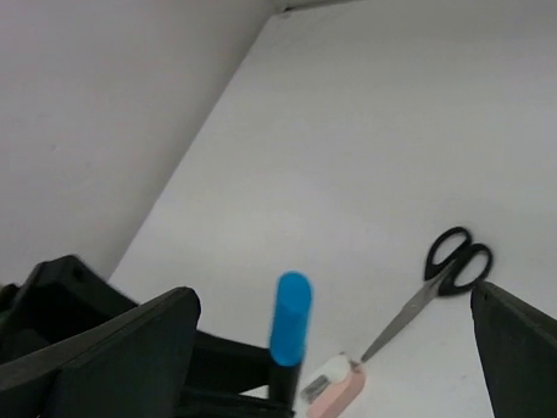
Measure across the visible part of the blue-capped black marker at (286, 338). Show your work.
Real size ≈ 1.5 cm
Endpoints: (271, 337), (305, 341)
Apparent size = sqrt((305 - 271)^2 + (341 - 337)^2) = 34 px
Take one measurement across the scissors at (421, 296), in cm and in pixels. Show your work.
Real size ≈ 15.2 cm
Endpoints: (360, 358), (476, 243)
Apparent size = sqrt((476 - 360)^2 + (358 - 243)^2) = 163 px
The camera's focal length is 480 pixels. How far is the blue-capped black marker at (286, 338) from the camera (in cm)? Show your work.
Depth = focal length * real size / apparent size = 480 * 1.5 / 34 = 21.2 cm
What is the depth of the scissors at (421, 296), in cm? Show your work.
Depth = focal length * real size / apparent size = 480 * 15.2 / 163 = 44.8 cm
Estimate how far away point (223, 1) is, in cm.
89.7
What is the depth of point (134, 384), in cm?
10.6
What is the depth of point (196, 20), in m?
0.870
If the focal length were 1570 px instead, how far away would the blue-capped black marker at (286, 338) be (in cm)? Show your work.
Depth = focal length * real size / apparent size = 1570 * 1.5 / 34 = 69.3 cm
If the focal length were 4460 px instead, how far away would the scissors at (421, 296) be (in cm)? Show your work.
Depth = focal length * real size / apparent size = 4460 * 15.2 / 163 = 415.9 cm
